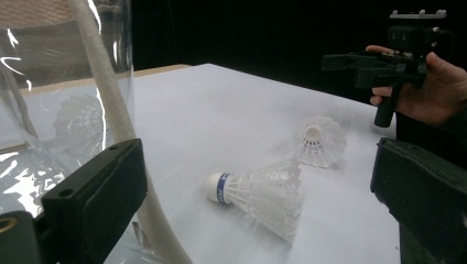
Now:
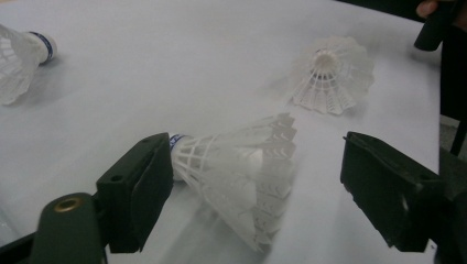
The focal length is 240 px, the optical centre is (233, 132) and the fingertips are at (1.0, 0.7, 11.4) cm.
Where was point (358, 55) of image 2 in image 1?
[335, 128]
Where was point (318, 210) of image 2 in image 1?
[320, 225]
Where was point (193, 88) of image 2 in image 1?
[223, 148]
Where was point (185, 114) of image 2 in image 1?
[220, 165]
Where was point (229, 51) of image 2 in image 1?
[244, 124]
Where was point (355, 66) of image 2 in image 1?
[334, 135]
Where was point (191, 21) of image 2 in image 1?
[214, 102]
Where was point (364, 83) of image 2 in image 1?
[340, 145]
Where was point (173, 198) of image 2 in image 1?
[222, 216]
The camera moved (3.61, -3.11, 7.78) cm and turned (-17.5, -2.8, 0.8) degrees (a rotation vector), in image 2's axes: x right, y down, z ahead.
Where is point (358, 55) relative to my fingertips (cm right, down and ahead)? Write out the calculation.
Match in image 1: (335, 128)
Lens distortion: small
Corrected for the turn = (335, 128) rotated by (17.5, 2.8, -0.8) degrees = (355, 49)
Shift in y = 49 - 55 = -6 px, too small to triangulate
Depth ≈ 18.2 cm
Right of the camera = (x - centre x) × depth / focal length = (358 - 233) × 18.2 / 240 = 9.5 cm
Down from the camera = (y - centre y) × depth / focal length = (55 - 132) × 18.2 / 240 = -5.8 cm
From the fingertips = (right, down, depth) - fingertips = (9.5, -5.8, 18.2) - (1.0, 0.7, 11.4) = (8.5, -6.5, 6.8) cm
Between the fingers? no
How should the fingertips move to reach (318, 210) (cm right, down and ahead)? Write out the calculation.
Match in image 1: (320, 225)
Lens distortion: small
Corrected for the turn = (320, 225) rotated by (17.5, 2.8, -0.8) degrees = (328, 147)
Shift in y = 147 - 210 = -63 px
Pixels from centre = 147 - 132 = 15 px
Depth = (focal length × move down - pixels from centre × move ahead) / shift = (240 × (-3.11) - 15 × 7.78) / (-63) = (-746.4 - 116.7) / (-63) = -863.1 / (-63) = 13.7 cm
Right of the camera = (x - centre x) × depth / focal length = (318 - 233) × 13.7 / 240 = 4.9 cm
Down from the camera = (y - centre y) × depth / focal length = (210 - 132) × 13.7 / 240 = 4.5 cm
From the fingertips = (right, down, depth) - fingertips = (4.9, 4.5, 13.7) - (1.0, 0.7, 11.4) = (3.9, 3.8, 2.3) cm
Between the fingers? no
